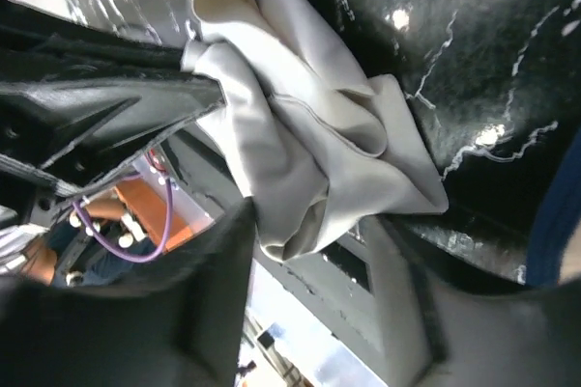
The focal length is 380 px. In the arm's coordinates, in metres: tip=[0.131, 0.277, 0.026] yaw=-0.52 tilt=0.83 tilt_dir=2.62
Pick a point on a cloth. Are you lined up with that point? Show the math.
Cloth: pixel (319, 140)
Spot straight below the gripper: (308, 208)
Offset right in the picture ≈ -0.005 m, ignoring height (the point only appears right of the landing spot because of the viewpoint)
Offset up in the picture ≈ 0.028 m
Picture right, in the arm's axes = (cos(yaw), sin(yaw)) = (cos(-0.52), sin(-0.52)) = (0.868, -0.497)
Picture up, in the arm's axes = (-sin(yaw), cos(yaw)) = (0.497, 0.868)
Move = offset right × picture right + offset up × picture up = -0.005 × (0.868, -0.497) + 0.028 × (0.497, 0.868) = (0.010, 0.027) m
New position = tip + move = (0.131, 0.277) + (0.010, 0.027) = (0.141, 0.304) m
Length of the move = √(0.010² + 0.027²) = 0.029 m
Lined up (within 0.02 m)? 0.029 ≥ 0.02, so no
